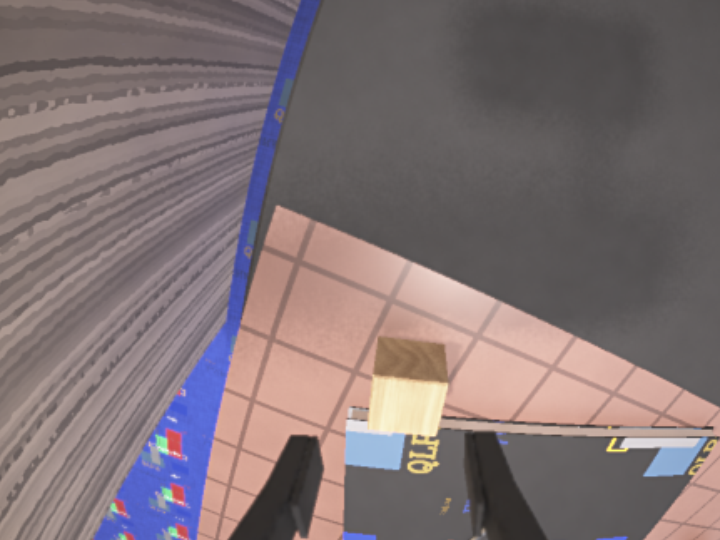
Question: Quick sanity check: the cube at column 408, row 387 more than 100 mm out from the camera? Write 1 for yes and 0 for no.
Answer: 1

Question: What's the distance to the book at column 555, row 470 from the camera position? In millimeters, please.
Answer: roughly 210 mm

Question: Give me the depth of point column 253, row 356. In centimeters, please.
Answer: roughly 21.2 cm

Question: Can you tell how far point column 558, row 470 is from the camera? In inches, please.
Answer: roughly 8.3 in

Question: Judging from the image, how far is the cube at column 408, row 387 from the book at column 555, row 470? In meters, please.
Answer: roughly 0.119 m

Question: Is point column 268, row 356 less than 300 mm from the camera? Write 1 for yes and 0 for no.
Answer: 1

